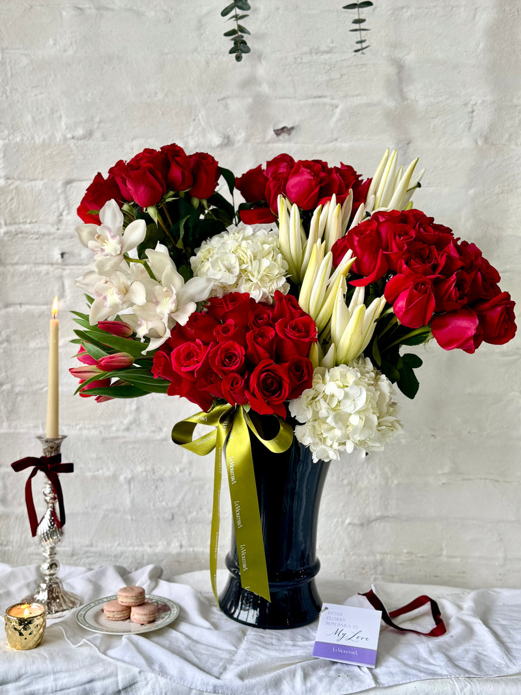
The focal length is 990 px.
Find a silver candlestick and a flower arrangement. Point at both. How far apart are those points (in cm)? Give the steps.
Silver candlestick: pixel (49, 543), depth ~ 168.0 cm
Flower arrangement: pixel (272, 294), depth ~ 145.2 cm
Offset in the image plane ~ 55.7 cm
Depth offset = 168.0 - 145.2 = 22.8 cm
Straight-line distance = sqrt(offset in the image plane**2 + depth offset**2) = sqrt(55.7**2 + 22.8**2) = 60.2 cm
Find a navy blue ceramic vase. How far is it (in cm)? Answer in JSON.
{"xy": [281, 540], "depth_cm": 158.2}
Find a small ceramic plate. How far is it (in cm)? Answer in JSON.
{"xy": [125, 626], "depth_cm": 158.8}
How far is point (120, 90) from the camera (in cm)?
190.0
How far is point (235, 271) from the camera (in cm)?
143.7
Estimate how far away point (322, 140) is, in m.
1.894
